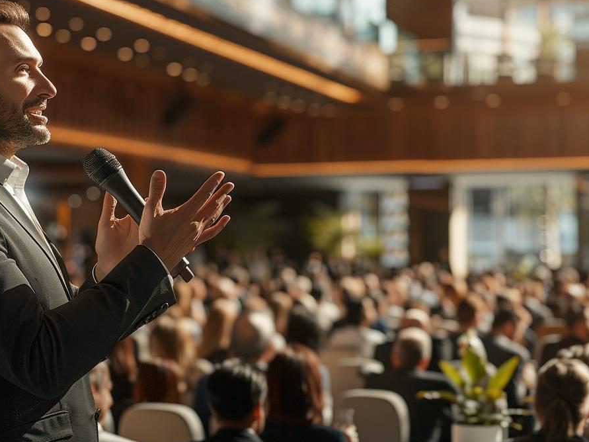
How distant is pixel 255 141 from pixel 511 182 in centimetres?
715

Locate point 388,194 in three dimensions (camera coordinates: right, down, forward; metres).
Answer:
(3.11, -0.89, 33.14)

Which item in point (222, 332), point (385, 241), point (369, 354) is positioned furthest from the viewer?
point (385, 241)

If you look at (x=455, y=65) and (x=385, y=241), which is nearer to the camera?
(x=455, y=65)

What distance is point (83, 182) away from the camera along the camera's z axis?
80.5 feet

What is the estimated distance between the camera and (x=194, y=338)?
9.66 metres

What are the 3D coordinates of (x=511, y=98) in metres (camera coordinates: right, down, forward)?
(5.48, -3.10, 25.28)

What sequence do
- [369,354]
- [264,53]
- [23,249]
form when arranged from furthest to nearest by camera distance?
1. [264,53]
2. [369,354]
3. [23,249]

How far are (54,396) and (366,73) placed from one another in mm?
20330

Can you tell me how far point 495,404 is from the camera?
4812 millimetres

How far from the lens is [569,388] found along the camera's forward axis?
153 inches

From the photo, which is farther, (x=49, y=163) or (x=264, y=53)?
(x=49, y=163)

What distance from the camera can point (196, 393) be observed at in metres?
6.18

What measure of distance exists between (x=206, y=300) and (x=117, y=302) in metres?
10.9

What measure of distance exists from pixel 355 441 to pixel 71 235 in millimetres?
22558

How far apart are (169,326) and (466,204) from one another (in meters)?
25.5

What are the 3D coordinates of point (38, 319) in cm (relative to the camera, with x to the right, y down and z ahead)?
(-39, 15, 150)

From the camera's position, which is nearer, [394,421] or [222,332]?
[394,421]

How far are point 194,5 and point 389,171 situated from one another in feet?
44.6

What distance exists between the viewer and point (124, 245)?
198 centimetres

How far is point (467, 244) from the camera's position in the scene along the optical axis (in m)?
28.9

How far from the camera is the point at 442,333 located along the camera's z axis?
917 cm

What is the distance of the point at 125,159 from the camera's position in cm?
2064
